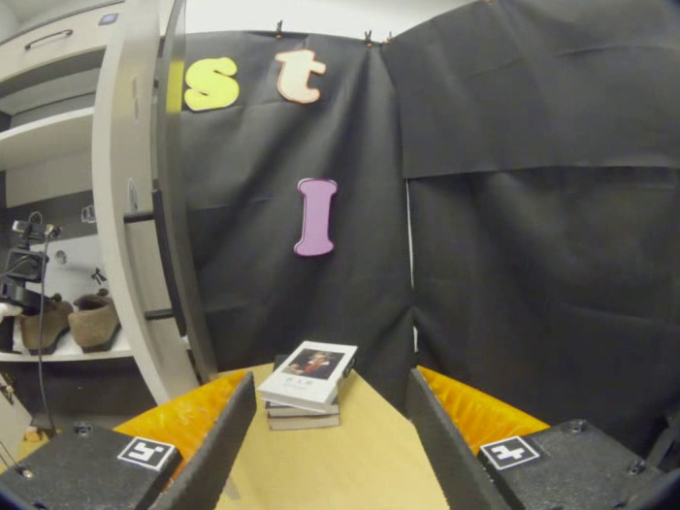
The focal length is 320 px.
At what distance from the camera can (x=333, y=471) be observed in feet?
1.626

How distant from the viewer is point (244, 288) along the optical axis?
40.43 inches

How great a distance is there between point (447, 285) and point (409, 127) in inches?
27.16

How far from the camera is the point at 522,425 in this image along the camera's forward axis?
3.20 inches

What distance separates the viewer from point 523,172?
2.354 ft

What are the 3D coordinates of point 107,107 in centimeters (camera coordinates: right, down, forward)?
(-17.6, -12.9, 15.8)

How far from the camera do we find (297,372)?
0.729m

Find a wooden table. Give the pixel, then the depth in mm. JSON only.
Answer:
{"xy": [326, 480], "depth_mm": 467}

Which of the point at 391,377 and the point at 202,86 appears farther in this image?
the point at 391,377

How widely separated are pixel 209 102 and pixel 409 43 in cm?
80.4

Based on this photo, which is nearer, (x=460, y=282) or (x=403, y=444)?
(x=403, y=444)

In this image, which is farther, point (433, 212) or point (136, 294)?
point (433, 212)

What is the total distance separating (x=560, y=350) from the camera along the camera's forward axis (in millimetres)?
692

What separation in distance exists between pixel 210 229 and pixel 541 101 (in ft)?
3.592

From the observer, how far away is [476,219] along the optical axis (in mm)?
912

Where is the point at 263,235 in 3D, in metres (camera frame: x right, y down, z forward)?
(-0.260, -0.077, 1.023)

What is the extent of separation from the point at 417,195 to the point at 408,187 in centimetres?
5.9

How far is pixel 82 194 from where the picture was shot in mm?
543
